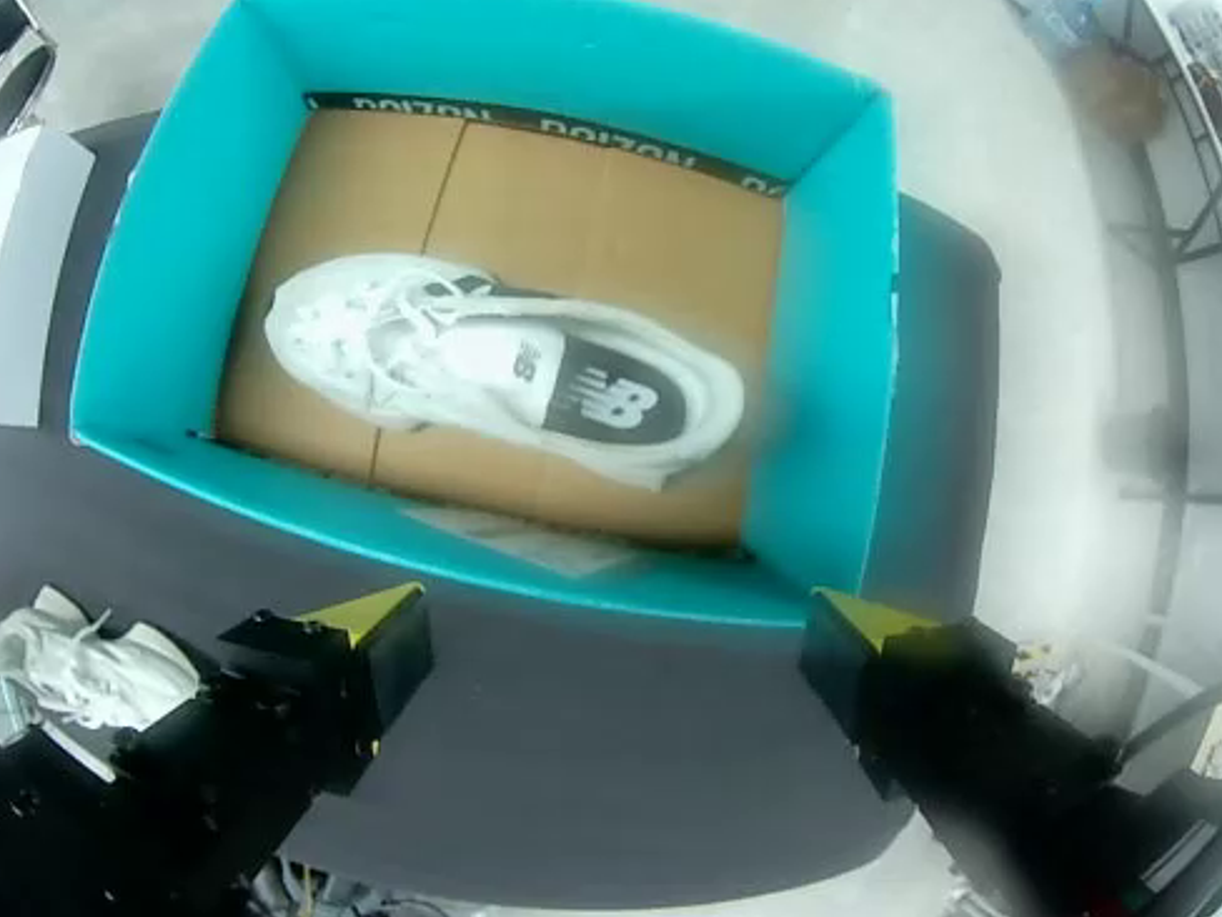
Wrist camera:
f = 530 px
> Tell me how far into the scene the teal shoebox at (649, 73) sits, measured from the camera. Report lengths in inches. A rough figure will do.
11 in
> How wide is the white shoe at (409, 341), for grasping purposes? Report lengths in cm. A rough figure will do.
7 cm
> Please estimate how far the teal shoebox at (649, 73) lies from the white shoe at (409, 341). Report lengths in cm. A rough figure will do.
21 cm
